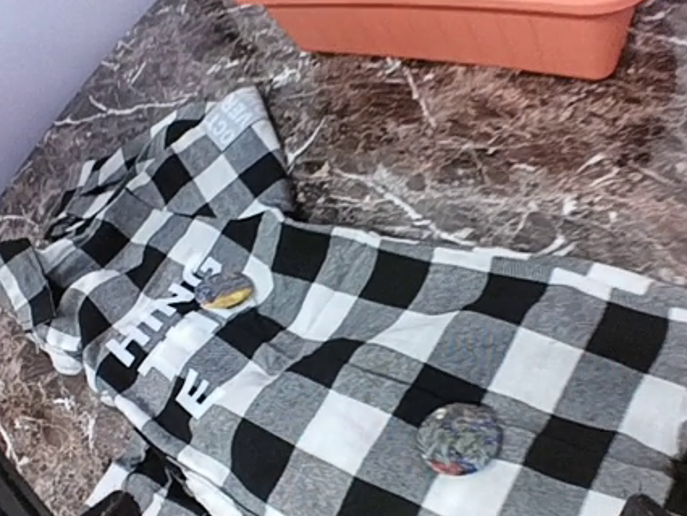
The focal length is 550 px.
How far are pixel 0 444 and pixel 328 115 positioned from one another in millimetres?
441

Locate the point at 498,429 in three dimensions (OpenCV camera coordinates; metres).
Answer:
(0.082, 0.091, 0.277)

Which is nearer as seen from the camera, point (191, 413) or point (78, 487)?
point (191, 413)

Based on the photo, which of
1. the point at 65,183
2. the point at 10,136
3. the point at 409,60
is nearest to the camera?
the point at 409,60

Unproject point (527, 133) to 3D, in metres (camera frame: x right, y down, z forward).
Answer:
(0.137, -0.093, 0.391)

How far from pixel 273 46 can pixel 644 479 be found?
53.9 centimetres

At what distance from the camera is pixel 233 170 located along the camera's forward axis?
466 millimetres

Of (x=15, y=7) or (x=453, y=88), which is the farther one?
(x=15, y=7)

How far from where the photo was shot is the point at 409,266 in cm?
36.0

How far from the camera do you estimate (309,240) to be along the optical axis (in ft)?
1.256

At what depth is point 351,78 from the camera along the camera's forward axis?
49.8 centimetres

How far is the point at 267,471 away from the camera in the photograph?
0.974 feet

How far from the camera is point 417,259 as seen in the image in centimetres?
35.9

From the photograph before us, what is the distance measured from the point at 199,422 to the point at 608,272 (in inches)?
10.43

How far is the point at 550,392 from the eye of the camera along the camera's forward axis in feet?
0.930

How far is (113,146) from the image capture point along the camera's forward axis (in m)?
0.606

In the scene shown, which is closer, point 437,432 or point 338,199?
point 437,432

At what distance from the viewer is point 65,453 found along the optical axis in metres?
0.406

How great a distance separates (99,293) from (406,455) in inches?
11.34

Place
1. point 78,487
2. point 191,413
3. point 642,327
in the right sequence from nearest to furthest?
1. point 642,327
2. point 191,413
3. point 78,487

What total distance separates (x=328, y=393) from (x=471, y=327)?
0.090 m

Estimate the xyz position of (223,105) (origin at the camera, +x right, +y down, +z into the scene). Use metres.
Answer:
(-0.114, -0.143, 0.503)

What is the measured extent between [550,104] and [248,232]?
25.5 cm
